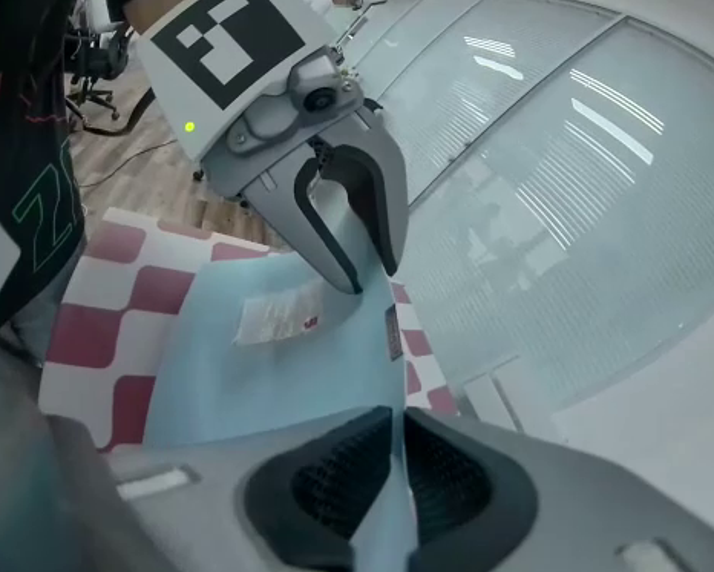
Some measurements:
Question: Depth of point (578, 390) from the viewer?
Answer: 47.0 centimeters

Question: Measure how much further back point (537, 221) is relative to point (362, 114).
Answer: 52.7 centimeters

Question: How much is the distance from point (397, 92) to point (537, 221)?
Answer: 144.6 centimeters

